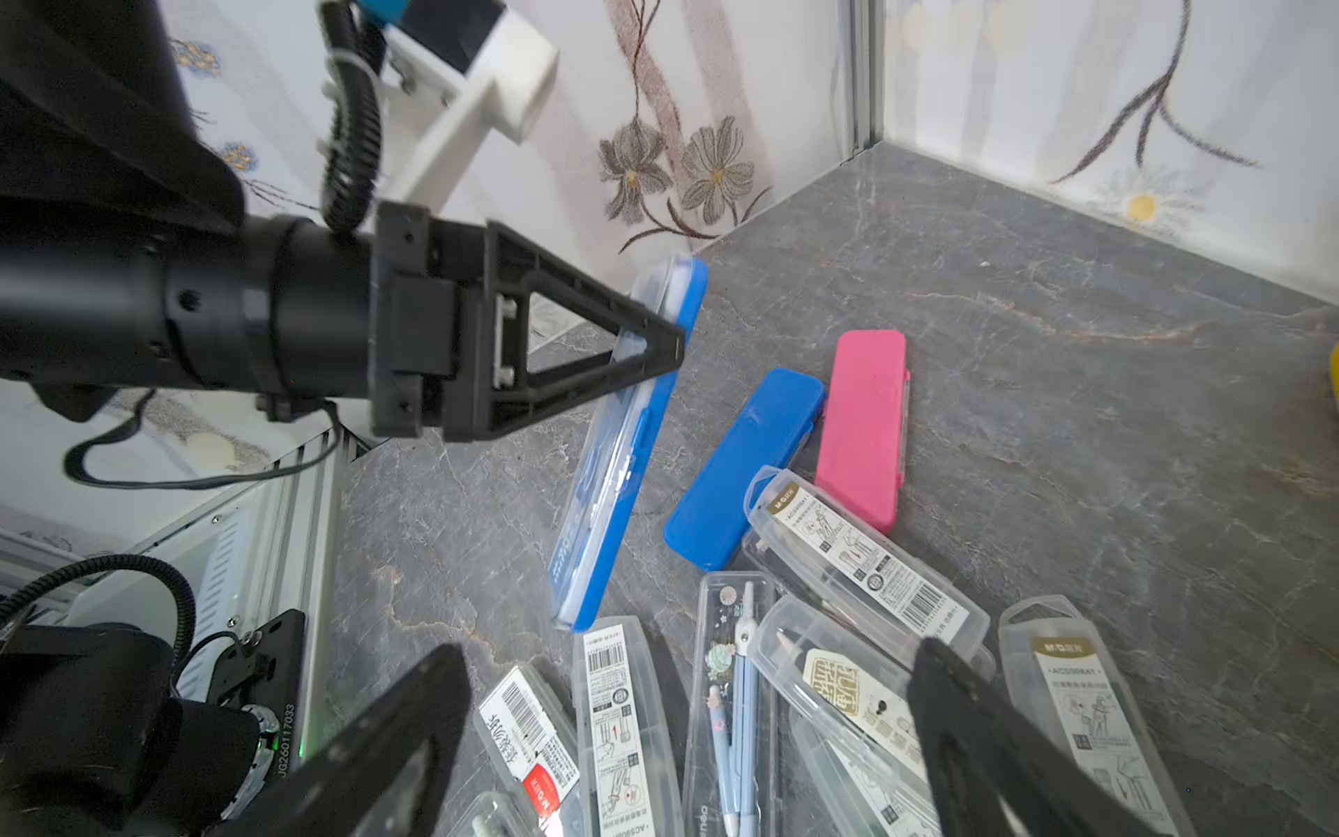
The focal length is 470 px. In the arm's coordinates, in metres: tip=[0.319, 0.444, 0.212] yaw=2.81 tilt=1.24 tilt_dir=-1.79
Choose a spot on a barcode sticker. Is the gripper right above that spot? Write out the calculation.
Barcode sticker: at (541, 765)
Where the gripper would land: (799, 798)
Offset right in the picture ≈ -0.135 m
Offset up in the picture ≈ 0.015 m
Picture right, in the arm's axes = (cos(yaw), sin(yaw)) = (cos(2.81), sin(2.81)) = (-0.946, 0.326)
Picture up, in the arm's axes = (-sin(yaw), cos(yaw)) = (-0.326, -0.946)
Move = offset right × picture right + offset up × picture up = -0.135 × (-0.946, 0.326) + 0.015 × (-0.326, -0.946) = (0.123, -0.058) m
Target = tip + move = (0.319, 0.444) + (0.123, -0.058) = (0.442, 0.386) m
Distance to move = √(0.123² + (-0.058)²) = 0.136 m
Lined up (within 0.02 m)? 0.136 ≥ 0.02, so no
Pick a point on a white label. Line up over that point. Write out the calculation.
White label: at (895, 585)
Where the gripper would land: (799, 798)
Offset right in the picture ≈ 0.066 m
Offset up in the picture ≈ 0.076 m
Picture right, in the arm's axes = (cos(yaw), sin(yaw)) = (cos(2.81), sin(2.81)) = (-0.946, 0.326)
Picture up, in the arm's axes = (-sin(yaw), cos(yaw)) = (-0.326, -0.946)
Move = offset right × picture right + offset up × picture up = 0.066 × (-0.946, 0.326) + 0.076 × (-0.326, -0.946) = (-0.087, -0.050) m
Target = tip + move = (0.319, 0.444) + (-0.087, -0.050) = (0.232, 0.394) m
Distance to move = √((-0.087)² + (-0.050)²) = 0.100 m
Already lined up (within 0.02 m)? 0.100 ≥ 0.02, so no
